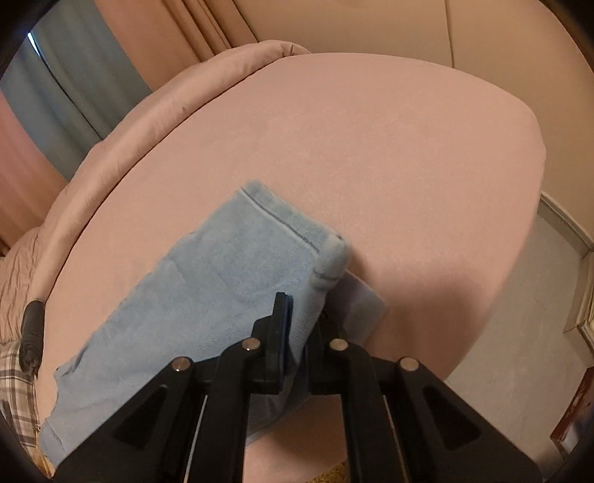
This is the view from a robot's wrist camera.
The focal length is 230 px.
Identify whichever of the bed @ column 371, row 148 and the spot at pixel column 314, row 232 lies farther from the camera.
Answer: The bed @ column 371, row 148
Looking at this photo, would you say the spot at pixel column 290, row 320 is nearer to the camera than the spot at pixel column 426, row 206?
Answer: Yep
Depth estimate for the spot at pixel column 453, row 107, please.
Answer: 6.8 inches
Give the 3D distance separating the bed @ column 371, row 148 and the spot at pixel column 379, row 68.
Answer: 8.9 inches
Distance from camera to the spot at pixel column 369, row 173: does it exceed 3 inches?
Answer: Yep
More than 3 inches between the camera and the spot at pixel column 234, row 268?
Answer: Yep
